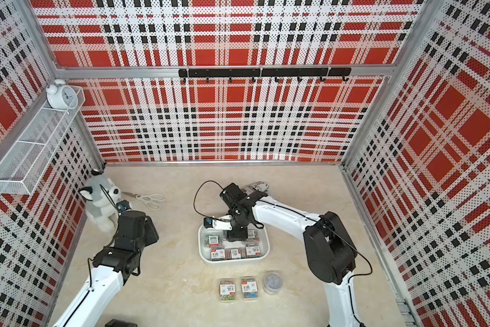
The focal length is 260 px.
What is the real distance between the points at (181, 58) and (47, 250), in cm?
80.0
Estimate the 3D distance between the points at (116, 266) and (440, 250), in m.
0.904
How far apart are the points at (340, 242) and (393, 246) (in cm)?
58.8
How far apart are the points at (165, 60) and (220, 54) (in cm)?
19.3
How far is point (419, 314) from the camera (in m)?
0.854
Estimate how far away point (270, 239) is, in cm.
90.6
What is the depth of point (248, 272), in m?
0.904
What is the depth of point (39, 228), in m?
0.845
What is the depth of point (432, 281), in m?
0.800
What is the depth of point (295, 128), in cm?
115.7
